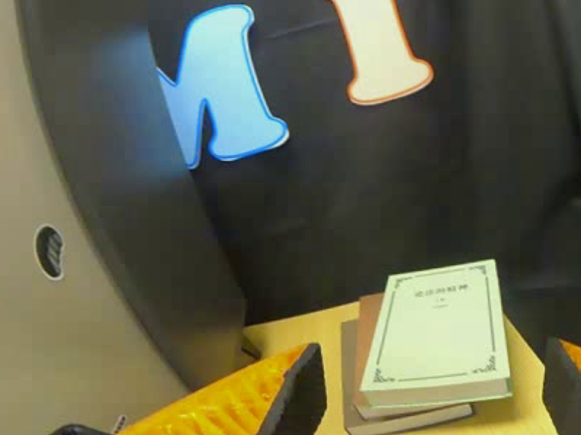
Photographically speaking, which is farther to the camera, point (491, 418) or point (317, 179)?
point (317, 179)

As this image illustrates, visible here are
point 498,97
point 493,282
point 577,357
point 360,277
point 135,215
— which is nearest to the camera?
point 577,357

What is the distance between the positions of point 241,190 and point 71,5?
518mm

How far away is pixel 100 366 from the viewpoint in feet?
1.137

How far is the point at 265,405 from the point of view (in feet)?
0.401

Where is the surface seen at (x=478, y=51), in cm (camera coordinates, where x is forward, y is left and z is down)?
(75.9, -34.1, -35.3)

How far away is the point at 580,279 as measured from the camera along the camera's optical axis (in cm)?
77.4

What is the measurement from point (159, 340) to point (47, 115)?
259 mm

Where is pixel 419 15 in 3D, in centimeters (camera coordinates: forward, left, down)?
(76.8, -22.5, -43.2)

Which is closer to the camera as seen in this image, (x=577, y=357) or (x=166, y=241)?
(x=577, y=357)

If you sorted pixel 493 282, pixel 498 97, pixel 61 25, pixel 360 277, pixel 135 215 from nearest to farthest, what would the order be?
1. pixel 61 25
2. pixel 135 215
3. pixel 493 282
4. pixel 498 97
5. pixel 360 277

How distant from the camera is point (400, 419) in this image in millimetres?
543

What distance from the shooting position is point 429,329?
55.7cm

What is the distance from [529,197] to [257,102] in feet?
1.813

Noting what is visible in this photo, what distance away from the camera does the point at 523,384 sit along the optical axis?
53.1cm

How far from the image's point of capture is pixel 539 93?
0.715 m

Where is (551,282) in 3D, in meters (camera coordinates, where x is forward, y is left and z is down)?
(0.830, -0.518, 0.166)

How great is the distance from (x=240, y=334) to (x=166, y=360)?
24.7 cm

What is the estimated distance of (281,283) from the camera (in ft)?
3.006

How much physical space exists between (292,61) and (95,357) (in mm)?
662

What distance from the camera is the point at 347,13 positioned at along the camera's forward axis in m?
0.776

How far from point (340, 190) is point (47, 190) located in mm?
599

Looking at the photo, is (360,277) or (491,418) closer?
(491,418)
